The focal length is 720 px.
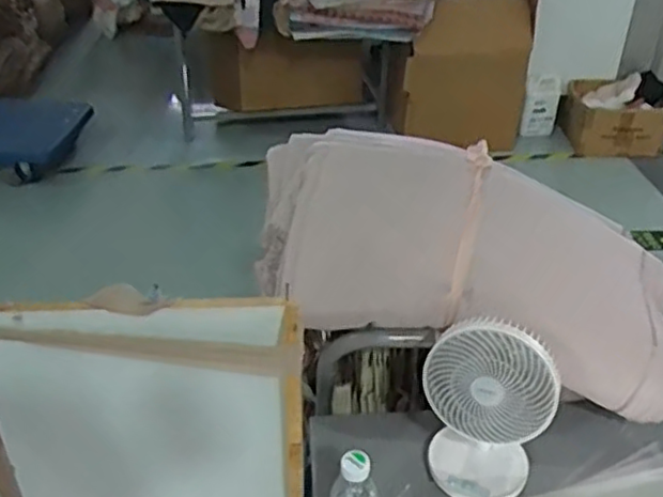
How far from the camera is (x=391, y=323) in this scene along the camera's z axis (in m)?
1.000

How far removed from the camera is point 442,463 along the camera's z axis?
0.967m

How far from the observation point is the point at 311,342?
1264mm

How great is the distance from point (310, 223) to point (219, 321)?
319 millimetres

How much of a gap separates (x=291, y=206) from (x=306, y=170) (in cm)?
7.0

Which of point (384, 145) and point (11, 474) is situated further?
point (384, 145)

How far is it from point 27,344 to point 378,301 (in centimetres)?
44.9

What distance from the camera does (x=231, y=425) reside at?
970mm

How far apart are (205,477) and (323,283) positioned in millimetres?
320

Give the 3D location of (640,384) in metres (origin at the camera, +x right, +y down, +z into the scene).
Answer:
(0.419, 0.184, 0.965)

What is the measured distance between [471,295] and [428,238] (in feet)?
0.331

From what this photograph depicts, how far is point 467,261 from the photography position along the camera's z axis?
0.979 m

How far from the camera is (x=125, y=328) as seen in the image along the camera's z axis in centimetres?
75.0

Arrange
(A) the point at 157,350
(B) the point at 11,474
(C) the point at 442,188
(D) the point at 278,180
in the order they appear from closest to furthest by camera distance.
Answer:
(A) the point at 157,350, (B) the point at 11,474, (C) the point at 442,188, (D) the point at 278,180

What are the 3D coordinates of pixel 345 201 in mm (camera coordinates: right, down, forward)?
(21, -68, 1043)

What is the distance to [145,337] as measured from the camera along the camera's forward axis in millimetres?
752

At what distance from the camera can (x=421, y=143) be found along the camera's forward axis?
3.632 ft

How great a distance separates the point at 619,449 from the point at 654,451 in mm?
47

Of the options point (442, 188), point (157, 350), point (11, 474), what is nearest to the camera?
point (157, 350)

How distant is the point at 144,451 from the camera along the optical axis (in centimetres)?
95.4

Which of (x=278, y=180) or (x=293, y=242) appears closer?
(x=293, y=242)

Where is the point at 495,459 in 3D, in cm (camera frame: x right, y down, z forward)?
(22.5, 28.9, 97.6)
